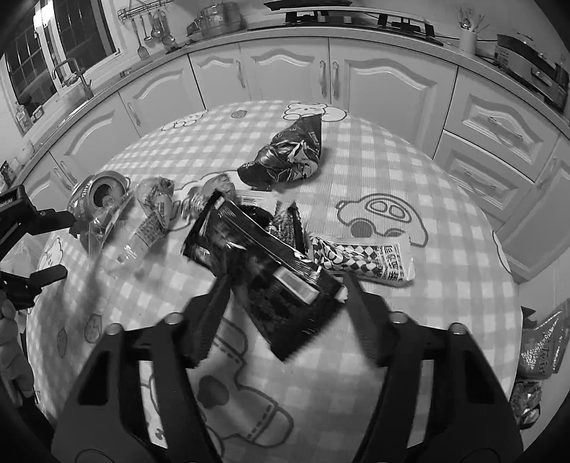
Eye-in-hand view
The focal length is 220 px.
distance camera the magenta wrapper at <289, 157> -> 15.8 cm
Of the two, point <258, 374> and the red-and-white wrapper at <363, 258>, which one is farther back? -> the red-and-white wrapper at <363, 258>
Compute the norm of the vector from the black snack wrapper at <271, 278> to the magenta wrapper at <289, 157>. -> 9.1 cm
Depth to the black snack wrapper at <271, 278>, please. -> 10.8 cm
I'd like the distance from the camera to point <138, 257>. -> 13.0 cm
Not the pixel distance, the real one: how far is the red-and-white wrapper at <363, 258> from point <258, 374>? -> 8.7 cm
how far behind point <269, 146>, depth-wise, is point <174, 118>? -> 82.6 cm
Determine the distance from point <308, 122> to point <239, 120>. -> 12.2 cm
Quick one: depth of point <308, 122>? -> 17.4 cm
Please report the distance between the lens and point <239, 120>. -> 25.6 cm
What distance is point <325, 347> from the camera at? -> 10.1 cm
